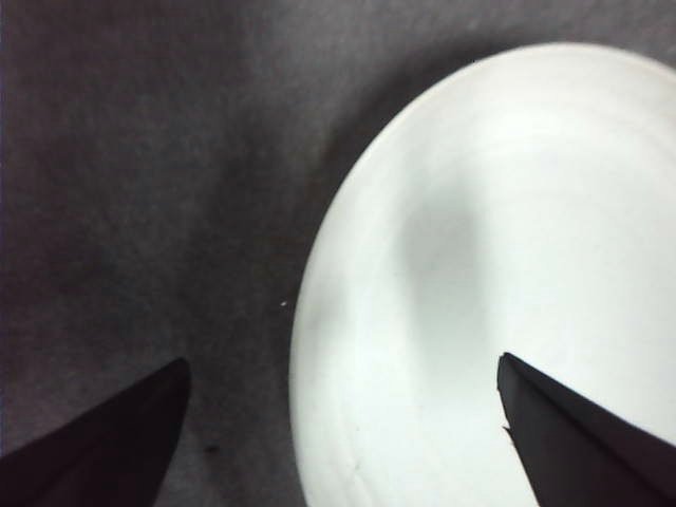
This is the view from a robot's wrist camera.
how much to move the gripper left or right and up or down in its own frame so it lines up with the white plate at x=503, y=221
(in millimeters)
Right: 55 millimeters, up: 22 millimeters
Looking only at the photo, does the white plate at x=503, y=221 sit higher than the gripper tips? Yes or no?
Yes
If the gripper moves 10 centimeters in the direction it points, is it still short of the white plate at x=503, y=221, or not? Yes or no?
No
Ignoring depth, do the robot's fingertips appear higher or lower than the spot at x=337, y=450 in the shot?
Higher
